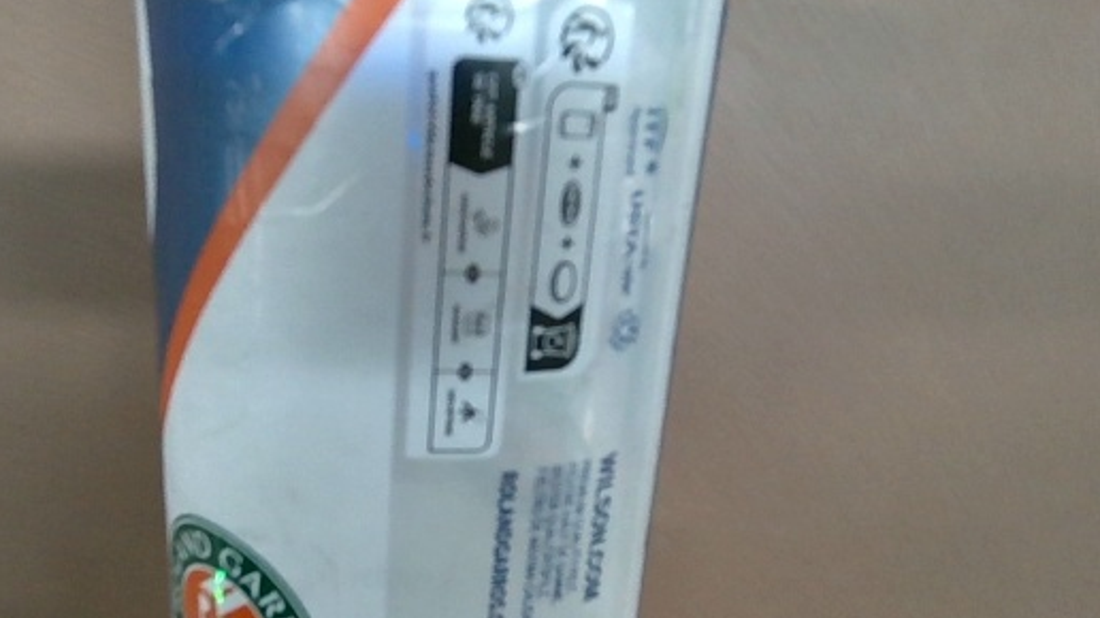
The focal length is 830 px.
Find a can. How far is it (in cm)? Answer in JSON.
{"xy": [429, 62], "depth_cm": 7.3}
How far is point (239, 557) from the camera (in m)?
0.094
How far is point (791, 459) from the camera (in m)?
0.190
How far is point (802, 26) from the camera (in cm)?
16.7
